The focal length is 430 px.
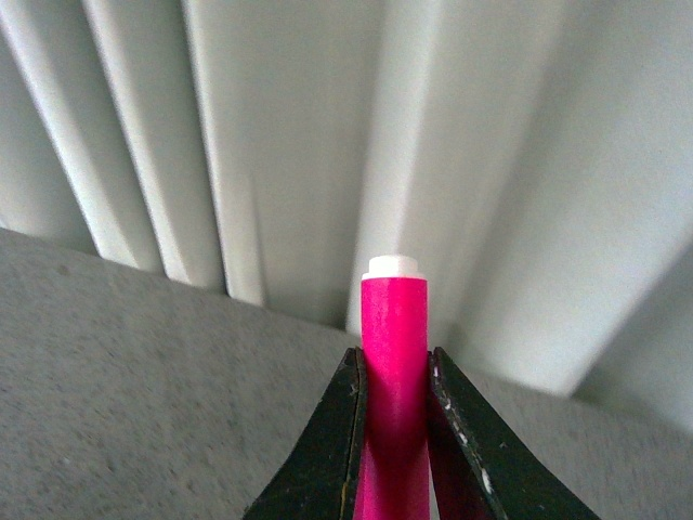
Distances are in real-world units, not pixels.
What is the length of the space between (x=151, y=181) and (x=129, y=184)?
42mm

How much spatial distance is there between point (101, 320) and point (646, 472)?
411mm

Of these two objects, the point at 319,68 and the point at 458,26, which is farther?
the point at 319,68

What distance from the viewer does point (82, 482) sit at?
10.08 inches

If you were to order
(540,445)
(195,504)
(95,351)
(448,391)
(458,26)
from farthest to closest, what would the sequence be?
(95,351), (540,445), (195,504), (458,26), (448,391)

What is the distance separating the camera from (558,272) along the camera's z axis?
0.298m

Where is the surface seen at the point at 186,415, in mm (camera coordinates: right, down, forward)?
(-109, 102, 291)

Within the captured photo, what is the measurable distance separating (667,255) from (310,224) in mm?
235

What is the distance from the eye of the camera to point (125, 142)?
30.5 cm

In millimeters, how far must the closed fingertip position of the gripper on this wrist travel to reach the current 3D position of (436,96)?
160

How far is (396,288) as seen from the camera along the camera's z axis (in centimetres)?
9.2

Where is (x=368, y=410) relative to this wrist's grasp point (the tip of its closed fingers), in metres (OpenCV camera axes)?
(-0.003, 0.008, -0.010)

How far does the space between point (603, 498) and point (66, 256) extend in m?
0.468

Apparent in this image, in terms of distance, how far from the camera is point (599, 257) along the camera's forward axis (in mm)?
267

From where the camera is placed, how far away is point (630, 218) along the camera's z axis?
0.242 m

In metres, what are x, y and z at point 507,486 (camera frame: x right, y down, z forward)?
(0.023, 0.031, 0.060)

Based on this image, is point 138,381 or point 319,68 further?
point 138,381

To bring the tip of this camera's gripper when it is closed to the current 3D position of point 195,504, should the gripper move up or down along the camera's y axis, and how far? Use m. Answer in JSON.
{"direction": "down", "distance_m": 0.117}

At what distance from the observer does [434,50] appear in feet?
0.647

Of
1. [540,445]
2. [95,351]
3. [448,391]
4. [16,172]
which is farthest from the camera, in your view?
[16,172]

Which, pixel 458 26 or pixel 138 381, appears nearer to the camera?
pixel 458 26

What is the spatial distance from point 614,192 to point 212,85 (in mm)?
235

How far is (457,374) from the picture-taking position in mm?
85

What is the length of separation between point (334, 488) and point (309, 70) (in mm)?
255

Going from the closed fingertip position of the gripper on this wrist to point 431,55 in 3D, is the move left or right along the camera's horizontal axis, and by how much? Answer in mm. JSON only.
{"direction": "right", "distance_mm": 31}

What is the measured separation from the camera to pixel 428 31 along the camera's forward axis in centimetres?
19.7

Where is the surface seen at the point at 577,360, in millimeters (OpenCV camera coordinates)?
(171, 70, 317)
